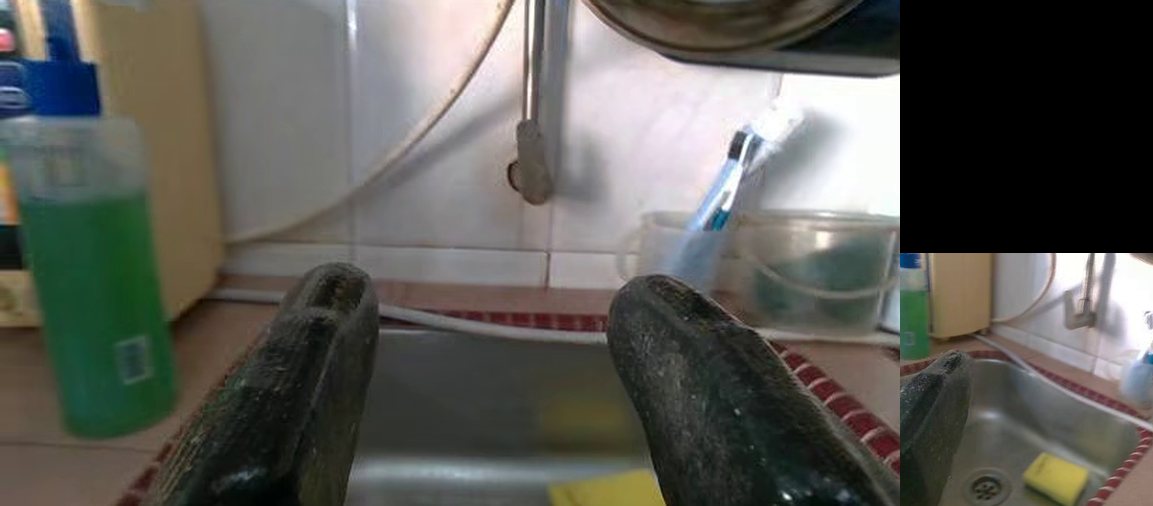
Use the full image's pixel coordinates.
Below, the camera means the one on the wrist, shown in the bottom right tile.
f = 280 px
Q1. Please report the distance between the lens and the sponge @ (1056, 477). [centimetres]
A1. Roughly 47.1 cm.

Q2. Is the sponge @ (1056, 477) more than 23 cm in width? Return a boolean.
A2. False

